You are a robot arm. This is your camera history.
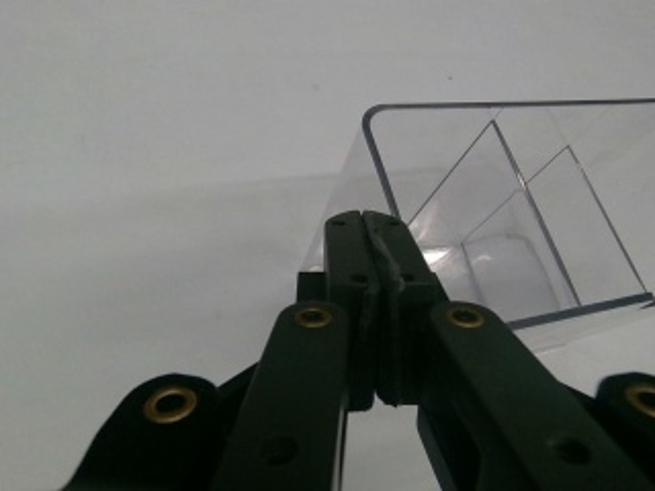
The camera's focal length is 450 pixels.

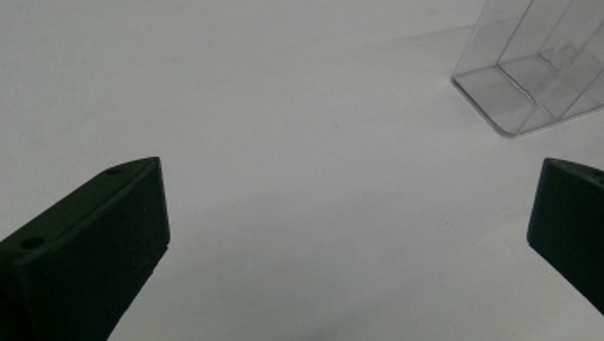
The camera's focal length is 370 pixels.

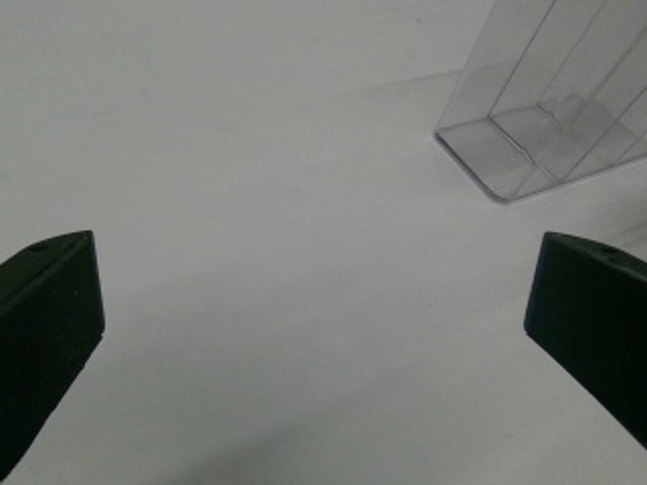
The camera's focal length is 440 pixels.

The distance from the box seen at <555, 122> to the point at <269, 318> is 15.1 centimeters.
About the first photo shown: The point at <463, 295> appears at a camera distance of 21.7 centimeters.
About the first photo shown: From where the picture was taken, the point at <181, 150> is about 21.2 centimeters away.
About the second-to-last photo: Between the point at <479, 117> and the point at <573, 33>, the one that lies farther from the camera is the point at <479, 117>.
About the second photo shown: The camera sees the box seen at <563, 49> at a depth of 17.8 centimeters.
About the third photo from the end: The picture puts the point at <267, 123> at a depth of 23.0 centimeters.
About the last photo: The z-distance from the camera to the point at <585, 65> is 18.3 centimeters.
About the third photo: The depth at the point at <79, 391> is 13.9 centimeters.
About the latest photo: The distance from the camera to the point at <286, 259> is 18.6 centimeters.
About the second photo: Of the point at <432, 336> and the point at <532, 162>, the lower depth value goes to the point at <432, 336>.
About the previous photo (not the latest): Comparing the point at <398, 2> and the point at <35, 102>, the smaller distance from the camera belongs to the point at <35, 102>.
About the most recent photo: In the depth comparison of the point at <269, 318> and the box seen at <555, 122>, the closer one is the point at <269, 318>.
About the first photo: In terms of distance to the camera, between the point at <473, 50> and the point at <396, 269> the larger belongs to the point at <473, 50>.
